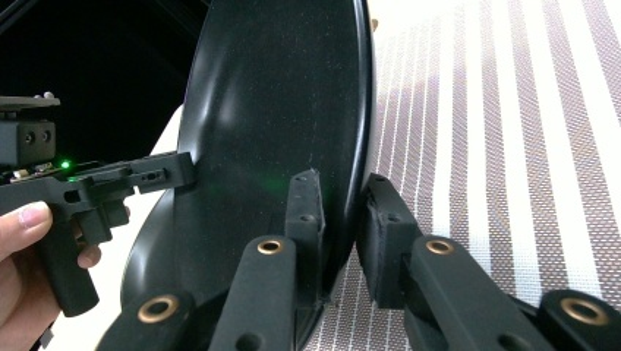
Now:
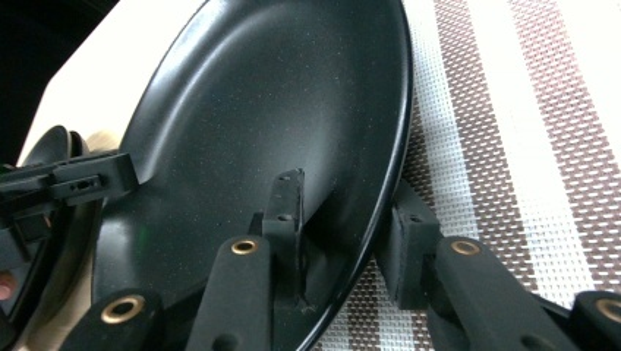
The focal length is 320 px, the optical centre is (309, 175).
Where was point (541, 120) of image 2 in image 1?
out of view
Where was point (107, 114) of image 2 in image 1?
hidden
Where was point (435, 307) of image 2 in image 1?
on the gripper
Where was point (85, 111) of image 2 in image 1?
hidden
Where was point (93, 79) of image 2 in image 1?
hidden
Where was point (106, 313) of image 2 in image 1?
on the gripper
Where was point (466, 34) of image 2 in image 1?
out of view
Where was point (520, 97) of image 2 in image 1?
out of view
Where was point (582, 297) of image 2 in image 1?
on the gripper
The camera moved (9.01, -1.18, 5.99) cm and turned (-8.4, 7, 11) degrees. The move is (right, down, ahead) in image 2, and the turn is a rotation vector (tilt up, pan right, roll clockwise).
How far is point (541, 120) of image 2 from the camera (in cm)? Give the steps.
Same point in image 1: out of view, so can't triangulate
Depth ≈ 9.1 cm
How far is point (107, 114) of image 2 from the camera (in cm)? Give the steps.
Same point in image 1: hidden, so can't triangulate
Depth ≈ 34.6 cm
